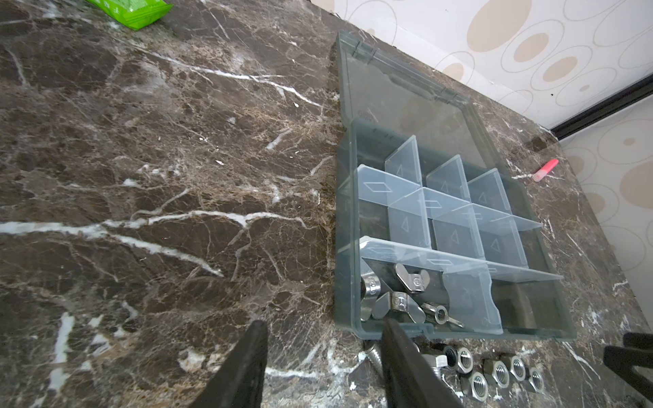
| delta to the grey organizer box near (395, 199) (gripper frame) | Right by 8.5 cm, down by 2.6 cm, forward by 17.4 cm. |
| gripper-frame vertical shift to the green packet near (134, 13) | Up by 14.2 cm. |
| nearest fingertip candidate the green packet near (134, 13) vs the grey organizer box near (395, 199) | The grey organizer box. |
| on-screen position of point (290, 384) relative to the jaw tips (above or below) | Below. |
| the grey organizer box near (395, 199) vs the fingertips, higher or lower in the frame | Higher. |
